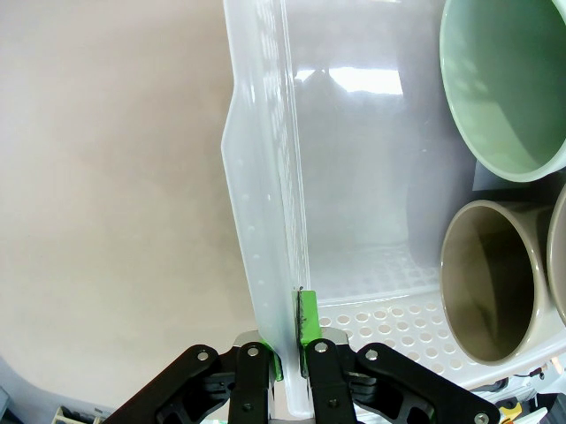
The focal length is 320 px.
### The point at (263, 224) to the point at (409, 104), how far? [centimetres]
11.3 cm.

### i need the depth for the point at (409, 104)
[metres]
0.151 m.

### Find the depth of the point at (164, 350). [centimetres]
23.6 cm.

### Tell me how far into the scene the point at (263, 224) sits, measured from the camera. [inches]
3.4 in.

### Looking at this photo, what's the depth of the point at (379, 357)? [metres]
0.089 m.

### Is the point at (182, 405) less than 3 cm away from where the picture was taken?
Nope.

